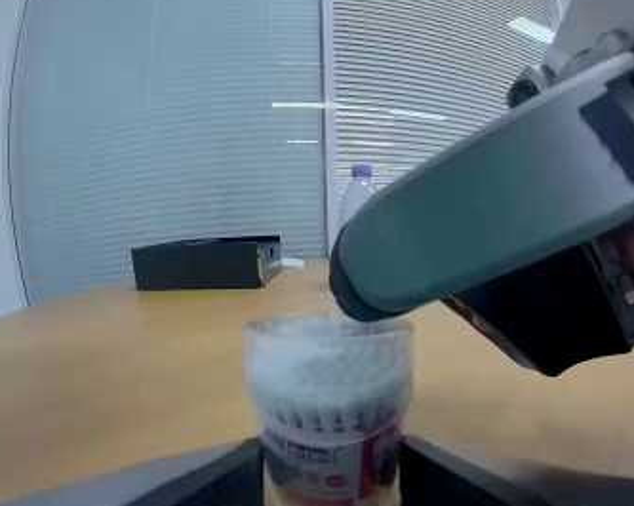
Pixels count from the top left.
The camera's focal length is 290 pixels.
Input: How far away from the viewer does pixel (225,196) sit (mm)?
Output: 856 millimetres
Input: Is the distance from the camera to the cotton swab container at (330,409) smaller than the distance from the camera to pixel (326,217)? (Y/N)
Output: Y
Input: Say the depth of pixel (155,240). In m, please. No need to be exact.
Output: 0.83 metres
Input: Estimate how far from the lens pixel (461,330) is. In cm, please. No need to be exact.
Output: 29 centimetres
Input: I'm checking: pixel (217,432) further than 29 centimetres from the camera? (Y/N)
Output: N
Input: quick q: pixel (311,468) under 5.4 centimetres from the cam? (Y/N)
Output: N
